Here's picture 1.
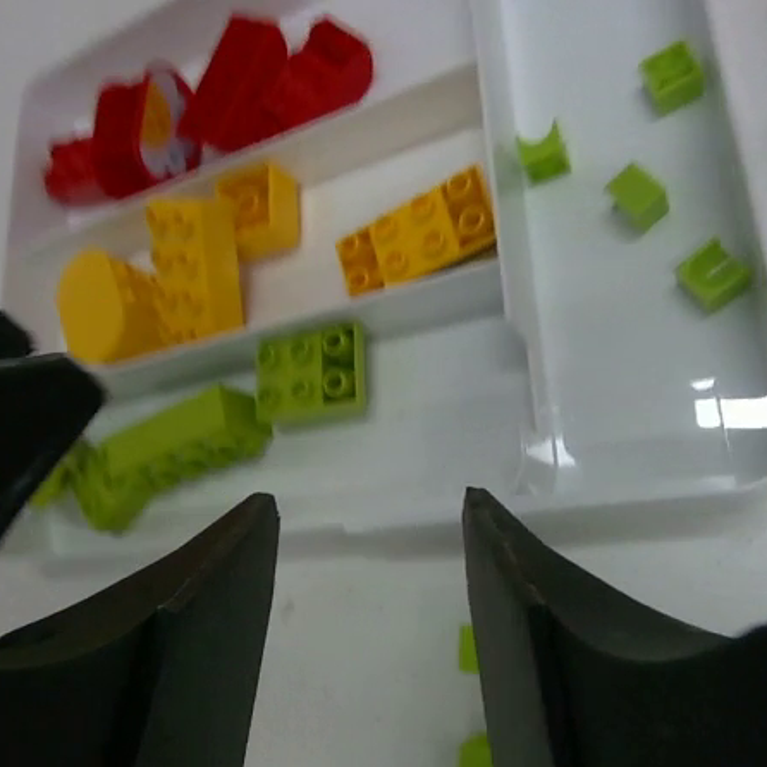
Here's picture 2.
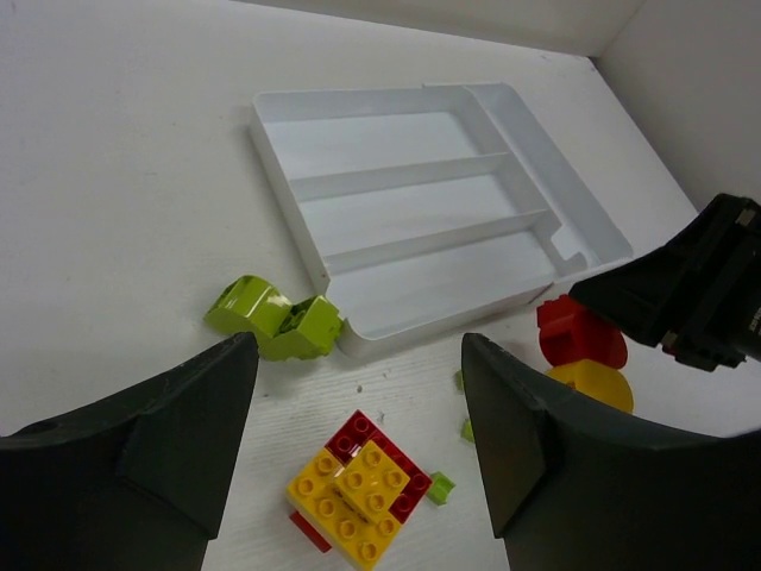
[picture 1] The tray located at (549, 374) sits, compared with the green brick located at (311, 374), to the right in the photo.
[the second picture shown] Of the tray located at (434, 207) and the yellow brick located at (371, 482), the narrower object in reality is the yellow brick.
